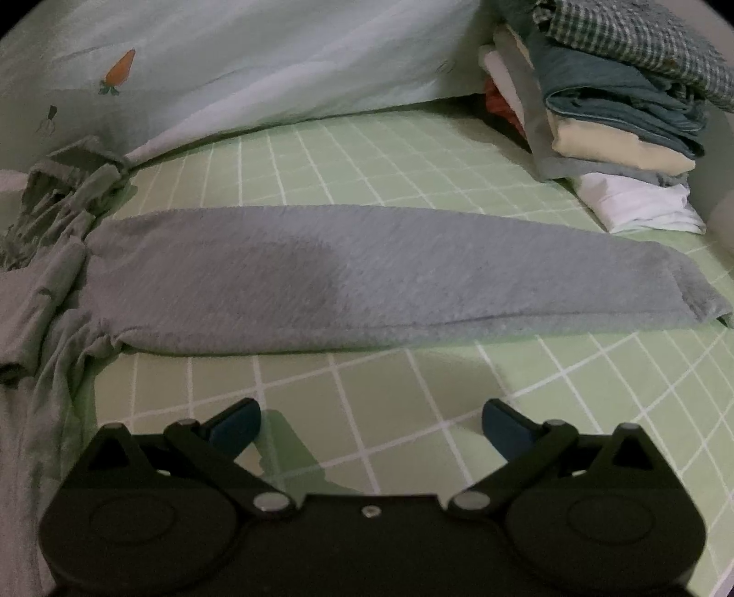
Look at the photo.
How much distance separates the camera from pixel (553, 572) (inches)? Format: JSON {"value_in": 1.4}
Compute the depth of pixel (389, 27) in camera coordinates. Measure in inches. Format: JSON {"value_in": 12.2}
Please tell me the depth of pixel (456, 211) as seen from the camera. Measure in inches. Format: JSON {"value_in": 10.2}
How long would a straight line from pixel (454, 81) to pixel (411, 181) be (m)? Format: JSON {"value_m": 0.259}
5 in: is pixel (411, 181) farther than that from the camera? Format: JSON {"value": true}
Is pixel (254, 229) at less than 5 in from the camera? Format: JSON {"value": false}
